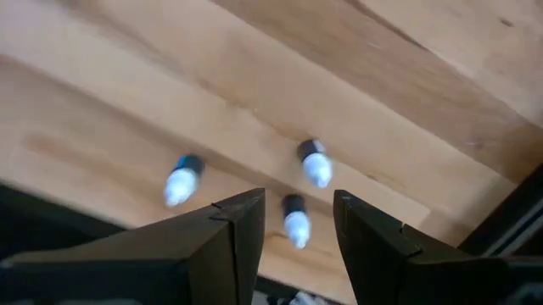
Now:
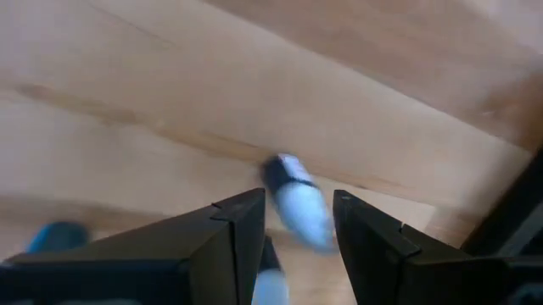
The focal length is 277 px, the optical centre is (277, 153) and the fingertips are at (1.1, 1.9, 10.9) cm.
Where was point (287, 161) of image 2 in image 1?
[319, 144]
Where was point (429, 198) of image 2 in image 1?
[428, 202]
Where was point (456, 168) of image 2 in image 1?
[448, 181]
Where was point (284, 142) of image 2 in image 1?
[319, 133]
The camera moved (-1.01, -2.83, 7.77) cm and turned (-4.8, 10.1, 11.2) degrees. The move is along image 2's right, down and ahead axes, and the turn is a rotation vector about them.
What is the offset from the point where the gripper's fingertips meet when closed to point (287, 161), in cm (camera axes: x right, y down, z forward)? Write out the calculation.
In image 1: (319, 144)
Lens distortion: small
Without the rotation = (319, 144) rotated by (4.8, -10.1, -11.2) degrees = (265, 118)
Disparity in y = 118 − 161 = -43 px
Pixels from centre = 118 − 153 = -35 px
Depth = (focal length × move down − pixels from centre × move ahead) ÷ disparity = (277 × (-2.83) − (-35) × 7.77) ÷ (-43) = (-783.91 − (-271.95)) ÷ (-43) = -511.96 ÷ (-43) = 11.9 cm
Right of the camera = (x − centre x) × depth ÷ focal length = (287 − 277) × 11.9 ÷ 277 = 0.4 cm
Down from the camera = (y − centre y) × depth ÷ focal length = (161 − 153) × 11.9 ÷ 277 = 0.3 cm
From the fingertips = (right, down, depth) − fingertips = (0.4, 0.3, 11.9) − (1.1, 1.9, 10.9) = (-0.7, -1.6, 1.0) cm
Is that point where the fingertips would close? maybe
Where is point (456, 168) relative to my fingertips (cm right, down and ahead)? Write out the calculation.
In image 1: (448, 181)
Lens distortion: small
Without the rotation = (448, 181) rotated by (4.8, -10.1, -11.2) degrees = (387, 130)
Disparity in x = 387 − 456 = -69 px
Pixels from centre = 387 − 277 = 110 px
Depth = (focal length × move right − pixels from centre × move ahead) ÷ disparity = (277 × (-1.01) − 110 × 7.77) ÷ (-69) = (-279.77 − 854.7) ÷ (-69) = -1134.47 ÷ (-69) = 16.4 cm
Right of the camera = (x − centre x) × depth ÷ focal length = (456 − 277) × 16.4 ÷ 277 = 10.6 cm
Down from the camera = (y − centre y) × depth ÷ focal length = (168 − 153) × 16.4 ÷ 277 = 0.9 cm
From the fingertips = (right, down, depth) − fingertips = (10.6, 0.9, 16.4) − (1.1, 1.9, 10.9) = (9.5, -1.0, 5.5) cm
Is that point where the fingertips would close? no
